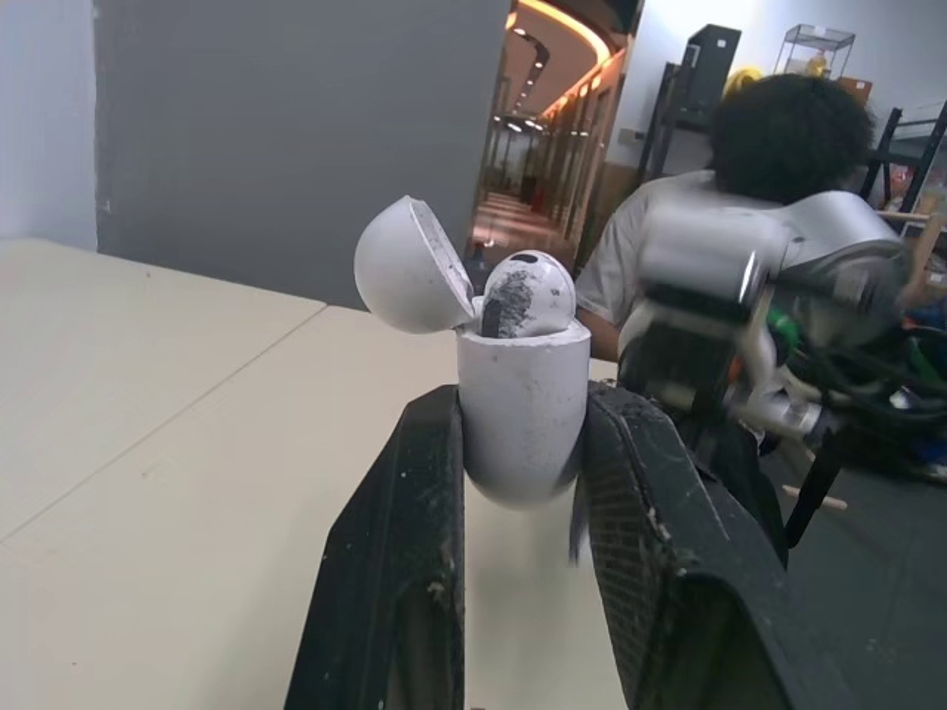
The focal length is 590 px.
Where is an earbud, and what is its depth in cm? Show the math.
Location: (530, 289)
Opposite edges: (484, 294), (574, 294)
Apparent size = 574 − 484 = 90 px
Physical size ≈ 1.3 cm
Depth = focal length × physical size ÷ apparent size = 590 × 1.3 ÷ 90 = 8.5 cm
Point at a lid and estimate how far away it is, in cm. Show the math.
Location: (412, 281)
Opposite edges: (376, 218), (441, 330)
Apparent size = √((441 − 376)² + (330 − 218)²) = 129 px
Physical size ≈ 1.9 cm
Depth = focal length × physical size ÷ apparent size = 590 × 1.9 ÷ 129 = 8.7 cm
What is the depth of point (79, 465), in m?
0.324
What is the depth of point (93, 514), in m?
0.287
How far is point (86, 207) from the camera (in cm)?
81.4
